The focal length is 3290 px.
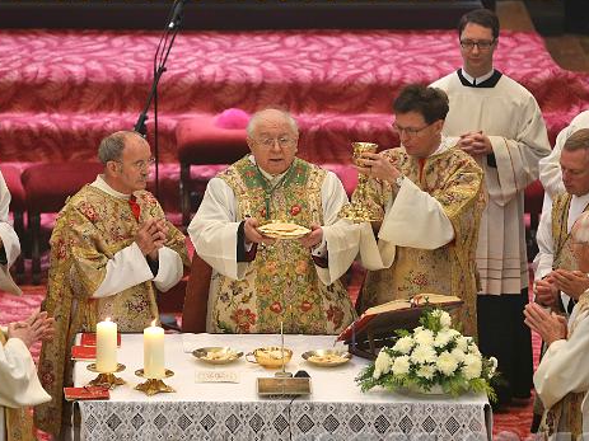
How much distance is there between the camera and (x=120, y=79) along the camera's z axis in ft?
77.4

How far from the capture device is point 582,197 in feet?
46.6

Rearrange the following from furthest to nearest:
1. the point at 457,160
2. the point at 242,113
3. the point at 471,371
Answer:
the point at 242,113, the point at 457,160, the point at 471,371

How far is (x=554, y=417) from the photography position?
1229 centimetres

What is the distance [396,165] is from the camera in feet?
48.2

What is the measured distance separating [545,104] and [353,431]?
11463 mm

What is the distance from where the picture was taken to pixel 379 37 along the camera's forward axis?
25.4 meters

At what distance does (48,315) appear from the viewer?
45.0 ft

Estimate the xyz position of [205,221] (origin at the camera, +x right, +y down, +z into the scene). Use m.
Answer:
(-0.38, 0.01, 14.11)

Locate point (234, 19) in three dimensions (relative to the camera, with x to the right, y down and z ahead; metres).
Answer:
(-0.48, -1.60, 26.13)

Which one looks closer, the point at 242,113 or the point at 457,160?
the point at 457,160

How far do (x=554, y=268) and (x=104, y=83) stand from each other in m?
9.65

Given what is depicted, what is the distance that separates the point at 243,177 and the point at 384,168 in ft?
2.53

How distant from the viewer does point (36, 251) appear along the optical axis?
808 inches

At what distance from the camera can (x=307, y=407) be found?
1212cm

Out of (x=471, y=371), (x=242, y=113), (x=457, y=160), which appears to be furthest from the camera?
(x=242, y=113)

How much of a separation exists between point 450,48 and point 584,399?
493 inches

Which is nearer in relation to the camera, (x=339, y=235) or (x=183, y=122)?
(x=339, y=235)

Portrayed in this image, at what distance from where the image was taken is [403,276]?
14.5m

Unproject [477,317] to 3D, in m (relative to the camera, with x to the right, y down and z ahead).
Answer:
(0.90, 0.48, 16.25)

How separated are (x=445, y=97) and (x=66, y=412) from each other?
222 centimetres

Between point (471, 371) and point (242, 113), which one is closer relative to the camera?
point (471, 371)

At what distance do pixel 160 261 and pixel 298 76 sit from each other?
9.97 m
